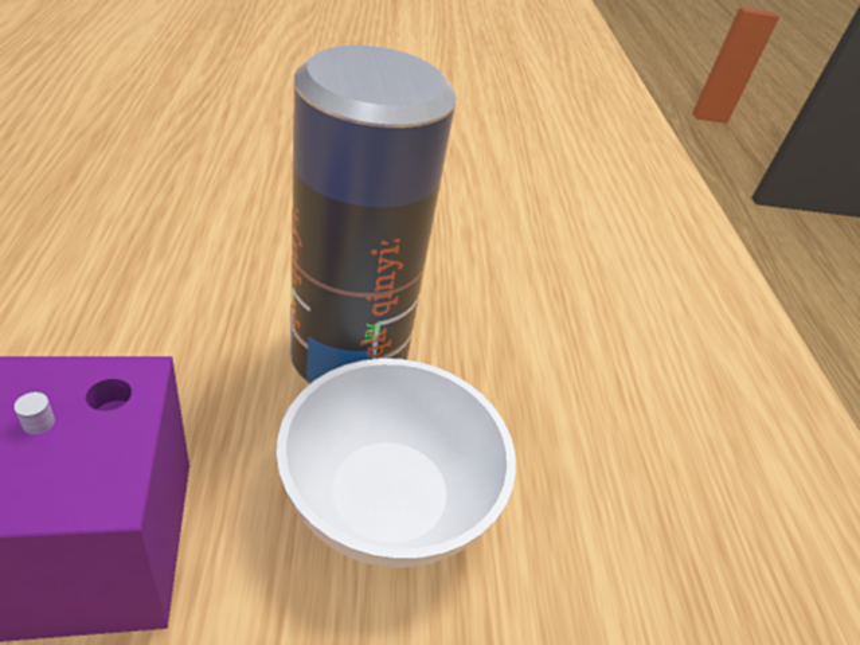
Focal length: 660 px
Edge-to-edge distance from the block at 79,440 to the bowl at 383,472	33 mm
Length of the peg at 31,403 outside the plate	8 mm
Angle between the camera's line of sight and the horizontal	42 degrees
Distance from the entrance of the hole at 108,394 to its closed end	10 mm
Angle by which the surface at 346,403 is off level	62 degrees
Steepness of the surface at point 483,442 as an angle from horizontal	67 degrees
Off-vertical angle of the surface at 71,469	90 degrees
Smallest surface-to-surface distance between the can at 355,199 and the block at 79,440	58 mm
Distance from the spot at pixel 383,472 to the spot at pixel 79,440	112 mm
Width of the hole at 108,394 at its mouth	13 mm
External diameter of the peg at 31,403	8 mm
